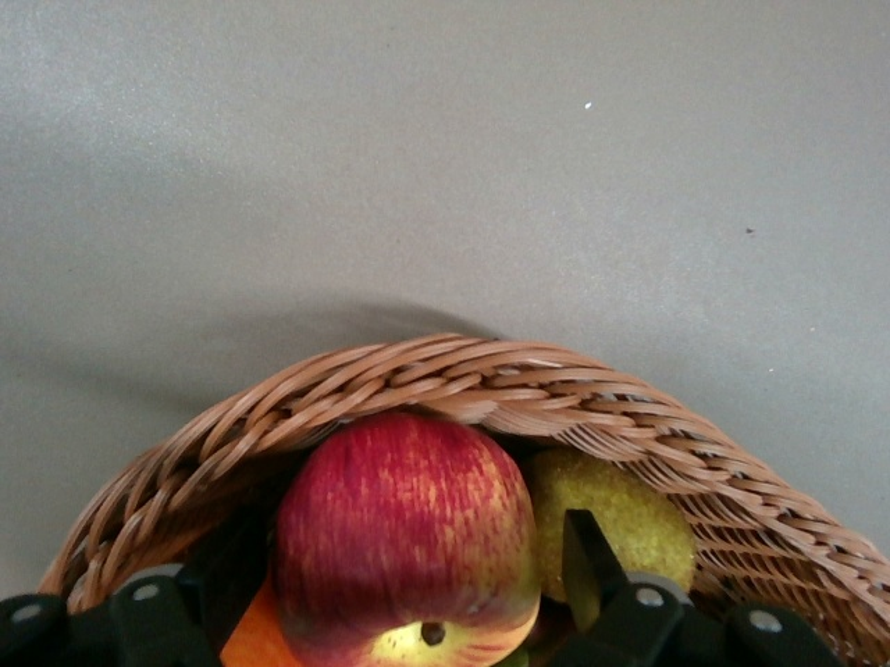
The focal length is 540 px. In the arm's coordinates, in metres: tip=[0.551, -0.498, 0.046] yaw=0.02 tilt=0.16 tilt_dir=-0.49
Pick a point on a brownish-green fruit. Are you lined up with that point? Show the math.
Brownish-green fruit: at (626, 506)
Where the gripper would land: (415, 543)
Gap right in the picture ≈ 0.066 m
Gap up in the picture ≈ 0.008 m
Picture right, in the arm's axes = (cos(yaw), sin(yaw)) = (cos(0.02), sin(0.02)) = (1.000, 0.020)
Picture up, in the arm's axes = (-sin(yaw), cos(yaw)) = (-0.020, 1.000)
Move = gap right × picture right + gap up × picture up = 0.066 × (1.000, 0.020) + 0.008 × (-0.020, 1.000) = (0.066, 0.009) m
Target = tip + move = (0.551, -0.498) + (0.066, 0.009) = (0.617, -0.489) m
Length of the move = √(0.066² + 0.009²) = 0.067 m
Lined up (within 0.02 m)? 0.067 ≥ 0.02, so no
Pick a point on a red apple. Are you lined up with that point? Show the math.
Red apple: at (403, 535)
Where the gripper would land: (415, 543)
Gap right in the picture ≈ -0.004 m
Gap up in the picture ≈ 0.025 m
Picture right, in the arm's axes = (cos(yaw), sin(yaw)) = (cos(0.02), sin(0.02)) = (1.000, 0.020)
Picture up, in the arm's axes = (-sin(yaw), cos(yaw)) = (-0.020, 1.000)
Move = gap right × picture right + gap up × picture up = -0.004 × (1.000, 0.020) + 0.025 × (-0.020, 1.000) = (-0.005, 0.025) m
Target = tip + move = (0.551, -0.498) + (-0.005, 0.025) = (0.546, -0.473) m
Length of the move = √((-0.005)² + 0.025²) = 0.025 m
Lined up (within 0.02 m)? 0.025 ≥ 0.02, so no
